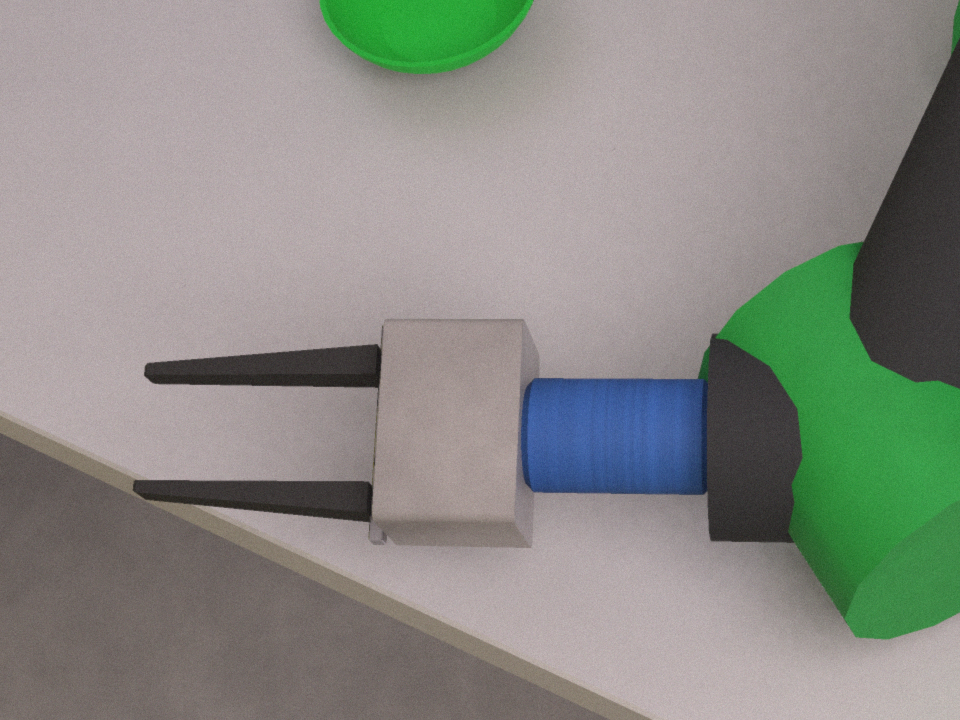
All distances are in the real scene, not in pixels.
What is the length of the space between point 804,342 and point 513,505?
13.0 centimetres

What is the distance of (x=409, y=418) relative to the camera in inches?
31.49

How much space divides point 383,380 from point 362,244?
0.188 m

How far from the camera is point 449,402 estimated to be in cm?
79.9

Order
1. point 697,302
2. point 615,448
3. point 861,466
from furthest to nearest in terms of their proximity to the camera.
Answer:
point 697,302
point 615,448
point 861,466

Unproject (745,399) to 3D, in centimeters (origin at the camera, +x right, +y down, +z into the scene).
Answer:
(10.3, 1.5, 76.9)

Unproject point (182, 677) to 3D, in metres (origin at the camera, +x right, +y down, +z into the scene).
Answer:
(-0.245, 0.262, 1.642)

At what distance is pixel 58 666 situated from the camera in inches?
65.54

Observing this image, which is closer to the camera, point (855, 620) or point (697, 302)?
point (855, 620)

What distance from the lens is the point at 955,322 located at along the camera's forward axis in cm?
74.1

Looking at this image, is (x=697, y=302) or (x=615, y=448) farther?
(x=697, y=302)

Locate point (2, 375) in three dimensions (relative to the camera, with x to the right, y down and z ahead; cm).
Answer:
(-23.3, 0.8, 97.3)

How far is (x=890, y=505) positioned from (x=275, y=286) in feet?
1.187

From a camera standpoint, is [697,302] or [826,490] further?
[697,302]

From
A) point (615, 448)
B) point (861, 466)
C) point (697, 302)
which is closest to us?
point (861, 466)

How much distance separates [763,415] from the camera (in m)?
0.765

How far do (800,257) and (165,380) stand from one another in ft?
0.998

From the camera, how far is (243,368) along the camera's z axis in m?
0.838

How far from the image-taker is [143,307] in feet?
3.220

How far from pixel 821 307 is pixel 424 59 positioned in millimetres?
335

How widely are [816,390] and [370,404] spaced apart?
24.9 centimetres

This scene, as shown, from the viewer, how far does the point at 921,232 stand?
745 mm

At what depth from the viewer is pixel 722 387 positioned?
0.773m
